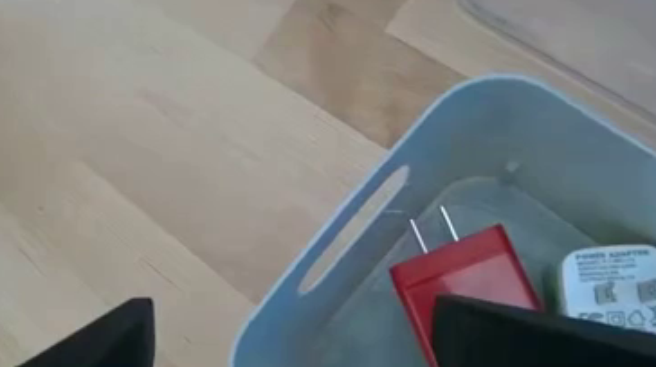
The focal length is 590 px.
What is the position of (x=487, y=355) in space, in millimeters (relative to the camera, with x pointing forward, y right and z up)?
(92, 24, -26)

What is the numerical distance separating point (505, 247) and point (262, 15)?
0.169 meters

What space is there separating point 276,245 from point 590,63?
0.516 feet

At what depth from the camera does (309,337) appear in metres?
0.242

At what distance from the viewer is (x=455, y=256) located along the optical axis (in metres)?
0.226

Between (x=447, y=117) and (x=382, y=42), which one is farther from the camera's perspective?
(x=382, y=42)

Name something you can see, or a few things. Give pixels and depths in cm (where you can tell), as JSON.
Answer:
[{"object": "red block", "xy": [467, 286]}, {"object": "white block", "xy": [611, 285], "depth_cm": 20.5}, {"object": "grey tray", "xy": [301, 308], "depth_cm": 21.2}]

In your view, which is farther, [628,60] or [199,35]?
[199,35]

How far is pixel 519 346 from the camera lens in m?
0.084

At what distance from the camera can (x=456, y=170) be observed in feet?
0.826

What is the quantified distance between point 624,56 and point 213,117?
0.608 feet

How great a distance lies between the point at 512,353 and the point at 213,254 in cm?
20.7

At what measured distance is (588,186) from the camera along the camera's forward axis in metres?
0.216

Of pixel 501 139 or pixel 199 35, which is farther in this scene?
pixel 199 35

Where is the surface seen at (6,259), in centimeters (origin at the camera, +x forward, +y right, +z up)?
(29.2, -17.4, -4.1)

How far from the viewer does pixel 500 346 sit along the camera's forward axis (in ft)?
0.290

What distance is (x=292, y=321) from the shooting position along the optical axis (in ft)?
0.694

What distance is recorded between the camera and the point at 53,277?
0.934 ft
